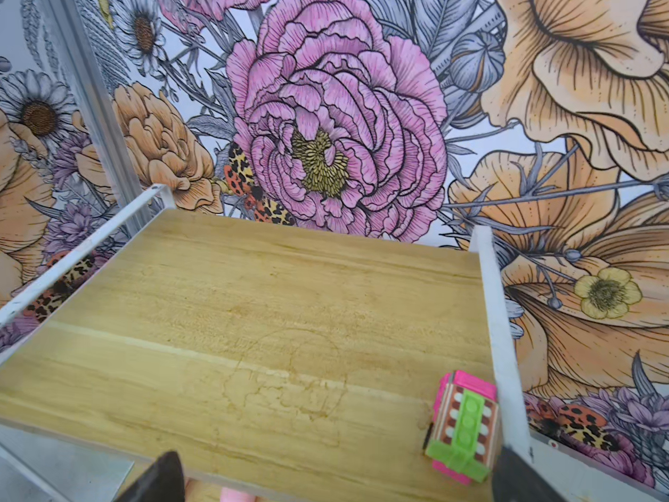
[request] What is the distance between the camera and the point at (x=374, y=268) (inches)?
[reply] 11.0 inches.
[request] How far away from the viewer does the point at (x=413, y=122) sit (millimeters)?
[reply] 413 millimeters.
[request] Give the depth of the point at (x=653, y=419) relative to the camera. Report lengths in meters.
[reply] 0.431 meters.
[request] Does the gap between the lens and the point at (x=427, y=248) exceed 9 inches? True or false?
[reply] True.
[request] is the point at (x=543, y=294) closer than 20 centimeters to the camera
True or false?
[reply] False.
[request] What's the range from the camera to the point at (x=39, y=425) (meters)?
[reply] 0.187 meters.
